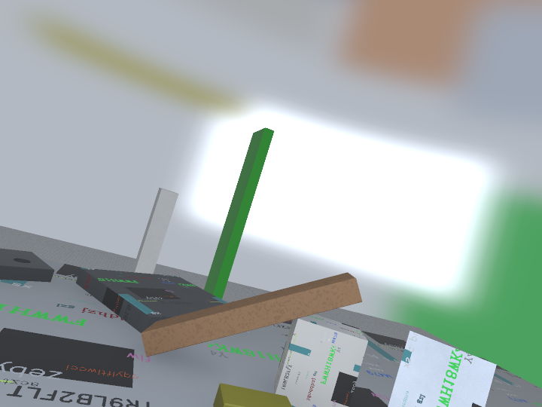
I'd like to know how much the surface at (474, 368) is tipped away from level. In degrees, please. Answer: 90°
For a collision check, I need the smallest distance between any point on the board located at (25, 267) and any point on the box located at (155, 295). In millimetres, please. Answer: 31 millimetres
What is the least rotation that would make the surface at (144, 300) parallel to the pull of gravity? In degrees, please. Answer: 90°
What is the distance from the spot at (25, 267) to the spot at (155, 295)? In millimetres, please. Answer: 147 millimetres
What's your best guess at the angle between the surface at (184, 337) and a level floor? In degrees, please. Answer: 90°
